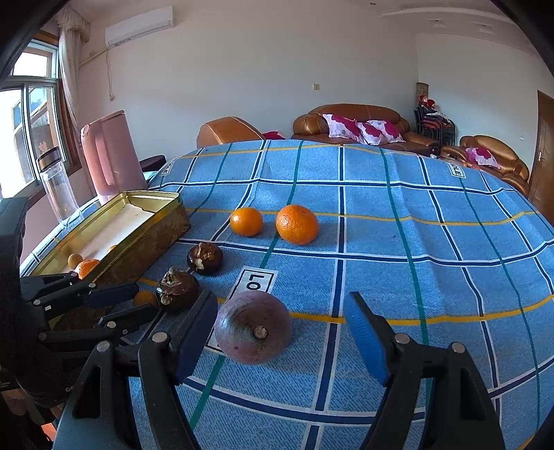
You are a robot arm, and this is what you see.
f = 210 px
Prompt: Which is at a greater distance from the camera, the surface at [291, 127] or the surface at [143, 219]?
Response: the surface at [291, 127]

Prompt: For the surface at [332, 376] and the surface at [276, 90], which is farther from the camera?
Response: the surface at [276, 90]

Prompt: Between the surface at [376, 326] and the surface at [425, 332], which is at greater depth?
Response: the surface at [425, 332]

